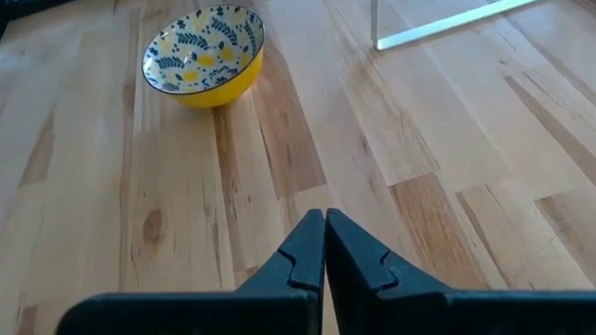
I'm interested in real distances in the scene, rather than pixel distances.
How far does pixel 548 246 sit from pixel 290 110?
0.227 meters

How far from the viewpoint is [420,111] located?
0.291 m

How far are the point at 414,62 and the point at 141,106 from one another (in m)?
0.293

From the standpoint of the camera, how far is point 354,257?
0.234 feet

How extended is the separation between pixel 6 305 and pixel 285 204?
24.2cm

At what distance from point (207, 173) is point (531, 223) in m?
0.257

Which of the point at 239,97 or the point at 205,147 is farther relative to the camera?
the point at 239,97

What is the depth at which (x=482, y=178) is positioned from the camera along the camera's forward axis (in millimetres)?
249

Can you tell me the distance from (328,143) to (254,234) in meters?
0.101

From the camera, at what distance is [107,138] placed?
34.3 centimetres

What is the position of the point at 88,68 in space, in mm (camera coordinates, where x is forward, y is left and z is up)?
(415, 270, 128)

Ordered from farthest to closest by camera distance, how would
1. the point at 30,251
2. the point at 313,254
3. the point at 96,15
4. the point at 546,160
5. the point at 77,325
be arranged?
the point at 96,15 → the point at 30,251 → the point at 546,160 → the point at 313,254 → the point at 77,325

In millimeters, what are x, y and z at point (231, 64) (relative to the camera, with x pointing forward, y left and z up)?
(350, 72, 111)

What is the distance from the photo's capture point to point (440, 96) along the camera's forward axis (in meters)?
0.296

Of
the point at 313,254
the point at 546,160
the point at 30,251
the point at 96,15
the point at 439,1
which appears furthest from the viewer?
the point at 96,15

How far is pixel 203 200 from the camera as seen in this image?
282mm

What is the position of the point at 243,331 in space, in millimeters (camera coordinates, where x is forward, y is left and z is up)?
(35, 6, -18)

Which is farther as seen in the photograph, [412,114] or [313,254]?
[412,114]

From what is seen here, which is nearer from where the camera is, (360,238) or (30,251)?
(360,238)

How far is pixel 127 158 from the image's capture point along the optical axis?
1.061 ft

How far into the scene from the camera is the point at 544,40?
30.7 centimetres

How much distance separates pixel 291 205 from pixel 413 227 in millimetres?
94

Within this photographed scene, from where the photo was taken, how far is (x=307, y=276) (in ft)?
0.206
